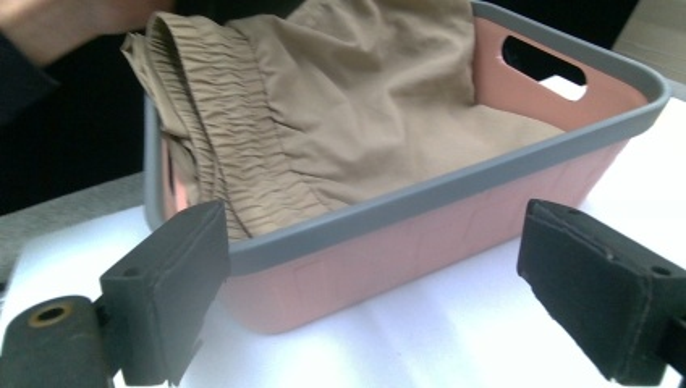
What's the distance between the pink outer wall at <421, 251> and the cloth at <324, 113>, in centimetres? Just about 12.2 cm.
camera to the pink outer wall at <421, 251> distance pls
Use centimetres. 17.9 cm, roughly.
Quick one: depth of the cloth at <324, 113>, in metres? The camera is 0.247 m from the cloth at <324, 113>.
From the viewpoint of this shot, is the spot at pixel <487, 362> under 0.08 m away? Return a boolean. false
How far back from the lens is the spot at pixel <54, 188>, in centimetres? I'd estimate 105.8 cm.
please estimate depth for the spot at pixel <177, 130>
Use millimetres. I'd estimate 193 mm.
